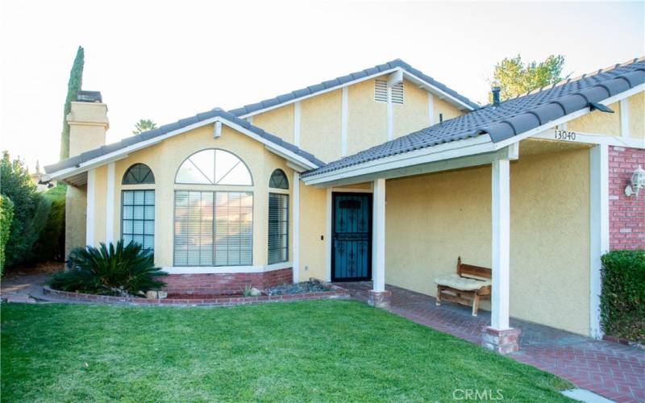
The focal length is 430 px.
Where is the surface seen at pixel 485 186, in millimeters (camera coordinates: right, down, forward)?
(3495, -319, 9211)

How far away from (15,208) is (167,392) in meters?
11.6

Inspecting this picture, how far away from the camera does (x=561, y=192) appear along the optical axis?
7578 millimetres

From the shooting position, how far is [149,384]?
4.70 meters

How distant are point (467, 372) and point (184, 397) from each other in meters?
3.34

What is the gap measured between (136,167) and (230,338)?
578 centimetres

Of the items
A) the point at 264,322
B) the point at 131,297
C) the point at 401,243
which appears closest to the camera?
the point at 264,322

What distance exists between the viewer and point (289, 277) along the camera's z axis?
451 inches

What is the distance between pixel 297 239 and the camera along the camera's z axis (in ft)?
38.3

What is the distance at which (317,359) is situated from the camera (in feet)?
18.5

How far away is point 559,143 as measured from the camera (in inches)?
261

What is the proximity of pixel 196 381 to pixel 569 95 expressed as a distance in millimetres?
6207

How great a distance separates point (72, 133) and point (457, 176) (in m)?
11.4

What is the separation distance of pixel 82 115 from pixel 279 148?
695cm

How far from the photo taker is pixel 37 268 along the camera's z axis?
14508 millimetres

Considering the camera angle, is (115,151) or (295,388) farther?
(115,151)

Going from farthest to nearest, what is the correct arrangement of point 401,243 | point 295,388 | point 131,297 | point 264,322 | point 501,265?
point 401,243 > point 131,297 > point 264,322 > point 501,265 > point 295,388

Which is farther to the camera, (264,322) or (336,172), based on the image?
(336,172)

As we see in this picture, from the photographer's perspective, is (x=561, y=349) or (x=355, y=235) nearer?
(x=561, y=349)

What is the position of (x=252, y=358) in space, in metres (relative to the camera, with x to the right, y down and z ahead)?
(-0.91, 2.05, 5.61)

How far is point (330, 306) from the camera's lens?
8.85 m

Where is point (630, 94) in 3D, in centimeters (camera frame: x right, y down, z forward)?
(488, -169, 680)

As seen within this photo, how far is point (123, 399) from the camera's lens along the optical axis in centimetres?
434
